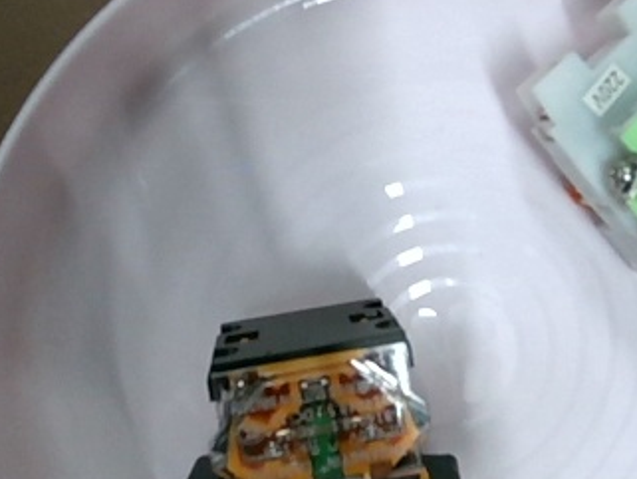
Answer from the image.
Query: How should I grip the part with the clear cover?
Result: Gently, by its sides, without squeezing hard.
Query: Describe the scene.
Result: A wrist camera looks down into a shiny, pale round dish. An orange electrical-looking part with a clear cover and a black end is at the bottom of the view. Another pale part with green pieces and a small white label is at the right edge.
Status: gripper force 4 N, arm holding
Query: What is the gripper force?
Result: 4 N
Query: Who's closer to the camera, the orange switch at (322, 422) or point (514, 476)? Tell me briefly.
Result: The orange switch at (322, 422), I think.
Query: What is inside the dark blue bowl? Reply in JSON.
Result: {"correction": "the bowl is pale pinkish white, not dark blue", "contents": "a pale part with a white label"}
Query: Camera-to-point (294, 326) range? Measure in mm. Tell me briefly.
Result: Depth: 142 millimeters.
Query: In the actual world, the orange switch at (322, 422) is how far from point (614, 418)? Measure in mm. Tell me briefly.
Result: Somewhere around 71 millimeters.
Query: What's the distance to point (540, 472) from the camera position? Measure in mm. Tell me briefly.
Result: Roughly 163 millimeters.
